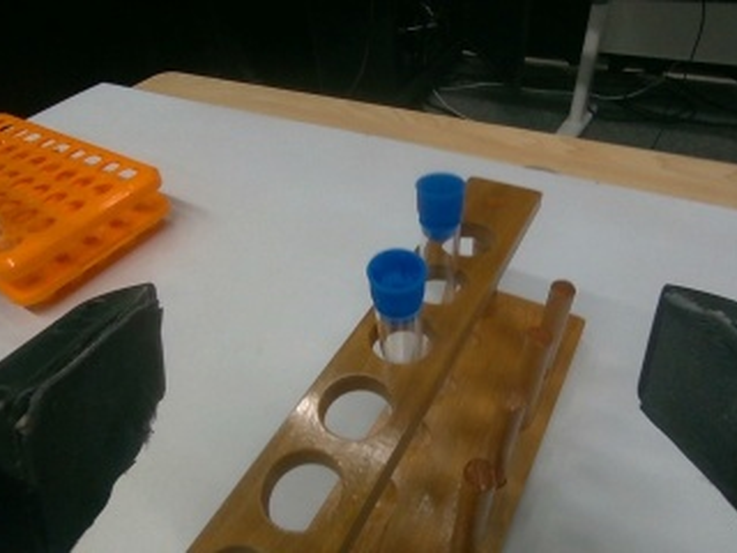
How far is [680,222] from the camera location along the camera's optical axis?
336 millimetres

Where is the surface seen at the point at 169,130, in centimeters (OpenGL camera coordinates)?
(-20.6, 15.1, -50.7)

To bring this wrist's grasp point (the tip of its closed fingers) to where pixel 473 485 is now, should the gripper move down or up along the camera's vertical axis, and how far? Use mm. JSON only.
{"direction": "down", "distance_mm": 53}

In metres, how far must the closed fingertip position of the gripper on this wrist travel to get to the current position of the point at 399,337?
0.043

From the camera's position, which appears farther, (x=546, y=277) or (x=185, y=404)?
(x=546, y=277)

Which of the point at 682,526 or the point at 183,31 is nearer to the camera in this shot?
the point at 682,526

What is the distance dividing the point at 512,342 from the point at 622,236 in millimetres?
133

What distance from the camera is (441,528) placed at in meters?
0.193

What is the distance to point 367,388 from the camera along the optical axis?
16.5 cm

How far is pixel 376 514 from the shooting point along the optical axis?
19.9 cm

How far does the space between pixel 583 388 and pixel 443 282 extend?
111 millimetres

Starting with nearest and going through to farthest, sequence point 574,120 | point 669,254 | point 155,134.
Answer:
point 669,254 → point 155,134 → point 574,120

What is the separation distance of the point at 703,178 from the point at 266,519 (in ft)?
1.388

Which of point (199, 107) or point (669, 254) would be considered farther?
point (199, 107)

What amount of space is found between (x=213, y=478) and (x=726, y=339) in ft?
0.713

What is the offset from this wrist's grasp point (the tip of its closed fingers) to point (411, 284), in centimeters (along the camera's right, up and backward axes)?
(0.7, 0.4, -2.6)

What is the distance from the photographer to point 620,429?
0.764 feet

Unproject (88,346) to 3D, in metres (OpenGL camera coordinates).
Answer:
(-0.037, -0.009, -0.065)

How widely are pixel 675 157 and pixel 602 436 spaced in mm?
302

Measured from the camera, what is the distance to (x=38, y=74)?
108.9 centimetres

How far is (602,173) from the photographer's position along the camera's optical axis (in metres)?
0.420

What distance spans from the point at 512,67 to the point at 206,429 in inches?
65.73

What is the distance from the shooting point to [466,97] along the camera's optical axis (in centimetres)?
192.7

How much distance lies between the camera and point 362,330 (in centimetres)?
17.6

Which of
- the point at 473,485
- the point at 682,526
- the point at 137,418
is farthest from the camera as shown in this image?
the point at 682,526

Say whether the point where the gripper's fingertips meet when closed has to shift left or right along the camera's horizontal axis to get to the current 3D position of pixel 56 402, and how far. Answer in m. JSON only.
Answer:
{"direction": "left", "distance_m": 0.042}

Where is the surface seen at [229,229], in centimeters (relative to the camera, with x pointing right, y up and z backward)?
(-10.5, 3.5, -37.2)
